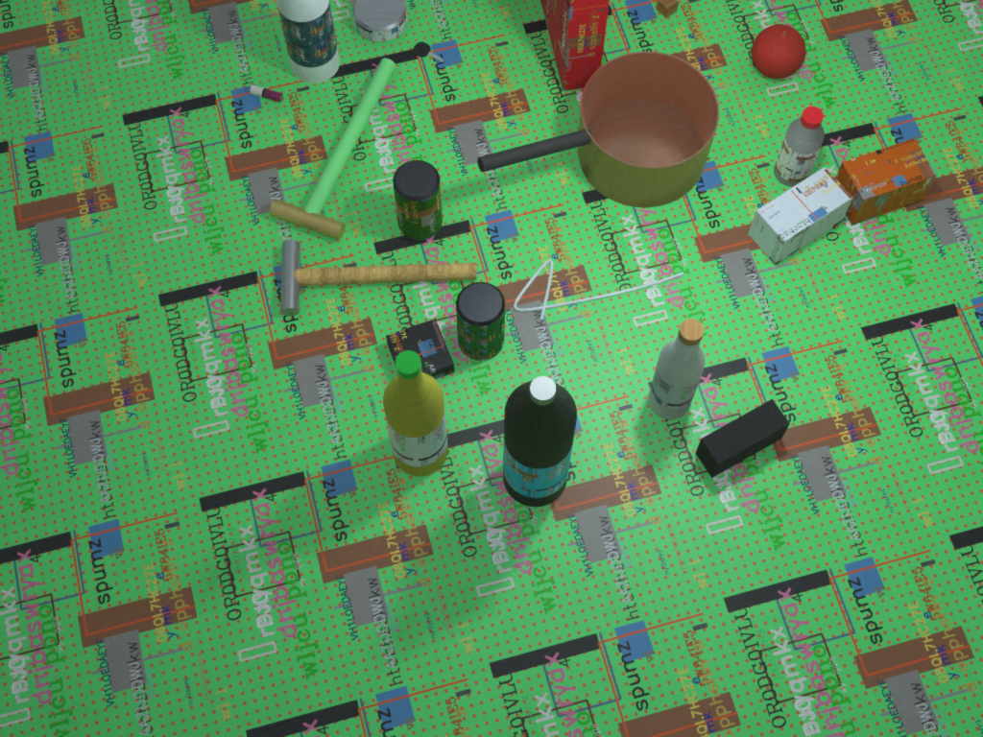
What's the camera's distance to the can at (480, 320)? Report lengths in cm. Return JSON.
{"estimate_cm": 183}

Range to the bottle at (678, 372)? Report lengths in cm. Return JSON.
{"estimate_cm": 177}

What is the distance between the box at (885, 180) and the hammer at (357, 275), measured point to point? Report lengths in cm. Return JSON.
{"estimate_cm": 77}

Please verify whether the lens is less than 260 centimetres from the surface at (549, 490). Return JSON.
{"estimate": true}

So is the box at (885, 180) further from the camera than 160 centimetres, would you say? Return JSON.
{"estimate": true}

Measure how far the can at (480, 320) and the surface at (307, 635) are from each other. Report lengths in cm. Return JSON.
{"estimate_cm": 47}

